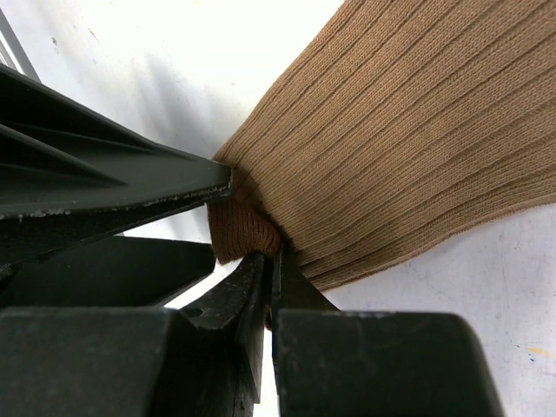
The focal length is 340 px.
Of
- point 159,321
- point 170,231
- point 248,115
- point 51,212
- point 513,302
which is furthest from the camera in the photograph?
point 170,231

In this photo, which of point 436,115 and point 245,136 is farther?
point 245,136

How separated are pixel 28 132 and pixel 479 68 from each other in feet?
0.40

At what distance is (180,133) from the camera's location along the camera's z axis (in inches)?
6.23

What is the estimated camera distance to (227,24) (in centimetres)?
11.3

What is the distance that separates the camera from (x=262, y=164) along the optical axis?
0.12 m

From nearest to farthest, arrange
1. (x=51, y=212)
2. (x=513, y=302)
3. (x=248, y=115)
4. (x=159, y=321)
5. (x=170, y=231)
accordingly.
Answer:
(x=159, y=321), (x=51, y=212), (x=513, y=302), (x=248, y=115), (x=170, y=231)

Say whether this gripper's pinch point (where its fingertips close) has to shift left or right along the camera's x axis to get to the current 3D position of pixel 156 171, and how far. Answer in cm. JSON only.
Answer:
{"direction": "left", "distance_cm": 3.4}

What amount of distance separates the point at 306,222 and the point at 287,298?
4.4cm

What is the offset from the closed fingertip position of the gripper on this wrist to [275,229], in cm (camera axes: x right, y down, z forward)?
(0.2, -0.9, -1.6)

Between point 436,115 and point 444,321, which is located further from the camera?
point 436,115

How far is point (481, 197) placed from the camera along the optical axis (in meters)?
0.09

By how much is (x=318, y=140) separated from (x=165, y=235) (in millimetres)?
149

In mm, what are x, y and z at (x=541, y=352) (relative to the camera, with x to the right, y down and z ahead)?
(80, 46, 106)

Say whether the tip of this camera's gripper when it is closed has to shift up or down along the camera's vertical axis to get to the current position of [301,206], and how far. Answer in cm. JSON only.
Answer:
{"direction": "up", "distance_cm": 1.9}

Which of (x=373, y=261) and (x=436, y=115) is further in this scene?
(x=373, y=261)

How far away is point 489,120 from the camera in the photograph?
0.08 m

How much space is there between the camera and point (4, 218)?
69mm

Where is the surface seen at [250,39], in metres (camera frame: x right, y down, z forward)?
(-0.011, -0.055, 0.111)

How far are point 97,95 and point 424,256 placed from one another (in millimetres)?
182

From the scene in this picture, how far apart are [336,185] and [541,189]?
0.05m

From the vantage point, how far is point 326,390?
1.16 inches

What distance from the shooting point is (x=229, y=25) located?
0.371 feet

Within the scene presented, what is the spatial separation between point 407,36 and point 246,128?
0.198ft

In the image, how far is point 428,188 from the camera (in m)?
0.10

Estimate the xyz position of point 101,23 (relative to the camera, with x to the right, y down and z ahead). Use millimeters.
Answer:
(-83, -83, 153)

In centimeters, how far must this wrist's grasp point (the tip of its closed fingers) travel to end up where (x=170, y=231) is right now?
9.4
